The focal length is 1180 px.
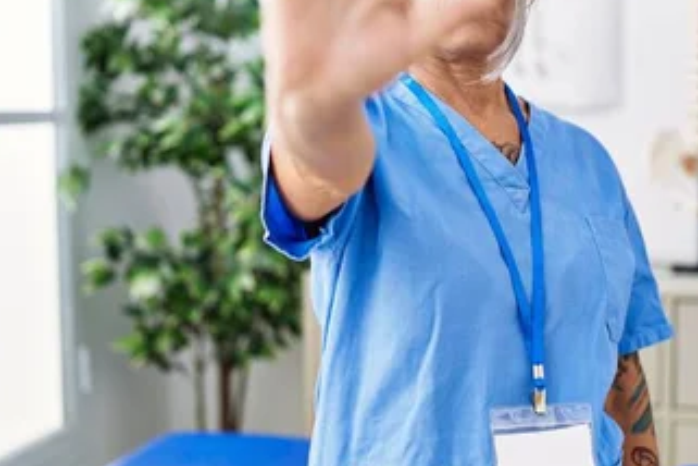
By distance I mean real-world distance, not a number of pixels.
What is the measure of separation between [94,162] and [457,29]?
2.37 meters

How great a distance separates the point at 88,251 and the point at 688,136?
1.56m

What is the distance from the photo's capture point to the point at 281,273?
2.83 metres

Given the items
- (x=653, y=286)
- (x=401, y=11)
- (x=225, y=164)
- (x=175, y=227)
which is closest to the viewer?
(x=401, y=11)

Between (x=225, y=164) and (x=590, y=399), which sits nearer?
(x=590, y=399)

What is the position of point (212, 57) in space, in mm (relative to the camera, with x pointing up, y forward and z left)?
(426, 2883, 333)

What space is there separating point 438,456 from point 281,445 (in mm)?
1380

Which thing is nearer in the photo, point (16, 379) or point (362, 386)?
point (362, 386)

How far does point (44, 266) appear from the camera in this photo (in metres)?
2.97

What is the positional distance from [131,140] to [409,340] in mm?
2110

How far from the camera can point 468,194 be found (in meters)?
0.90

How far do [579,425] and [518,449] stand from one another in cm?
6

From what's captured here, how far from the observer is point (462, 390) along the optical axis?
2.89 feet

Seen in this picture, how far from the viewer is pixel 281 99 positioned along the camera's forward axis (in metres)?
0.69

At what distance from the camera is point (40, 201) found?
294 centimetres

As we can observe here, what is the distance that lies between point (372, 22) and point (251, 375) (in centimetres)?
275

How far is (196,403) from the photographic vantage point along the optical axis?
3.27 metres

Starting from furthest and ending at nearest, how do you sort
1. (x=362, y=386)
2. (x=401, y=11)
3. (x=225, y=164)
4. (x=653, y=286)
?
(x=225, y=164) → (x=653, y=286) → (x=362, y=386) → (x=401, y=11)

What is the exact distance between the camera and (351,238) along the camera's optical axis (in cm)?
87

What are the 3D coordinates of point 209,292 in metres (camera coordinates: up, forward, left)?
(-0.14, 2.80, 0.33)

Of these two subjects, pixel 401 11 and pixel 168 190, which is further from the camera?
pixel 168 190

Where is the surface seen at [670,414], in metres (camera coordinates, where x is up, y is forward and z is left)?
(-0.40, 2.59, -0.71)

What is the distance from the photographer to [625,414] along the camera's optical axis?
3.64 ft
